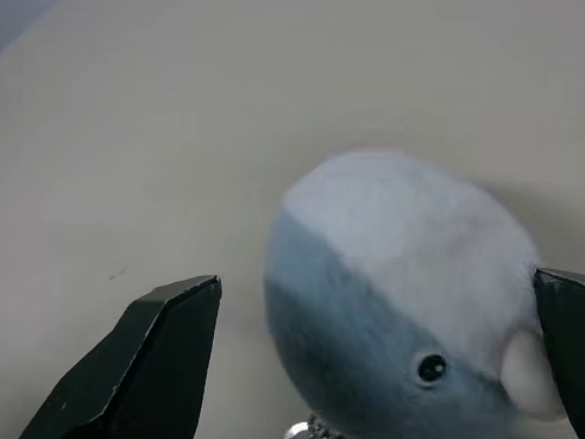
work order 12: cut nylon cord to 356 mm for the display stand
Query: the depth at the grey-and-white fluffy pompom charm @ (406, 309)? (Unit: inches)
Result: around 3.4 inches
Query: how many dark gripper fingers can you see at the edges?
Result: there are two dark gripper fingers.
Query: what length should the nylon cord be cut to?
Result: the nylon cord should be cut to 356 mm.
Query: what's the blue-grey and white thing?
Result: a plush toy
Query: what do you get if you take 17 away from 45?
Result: 45 minus 17 is 28.
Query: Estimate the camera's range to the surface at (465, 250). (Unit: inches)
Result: around 3.7 inches
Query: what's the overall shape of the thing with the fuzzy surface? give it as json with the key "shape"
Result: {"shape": "round"}
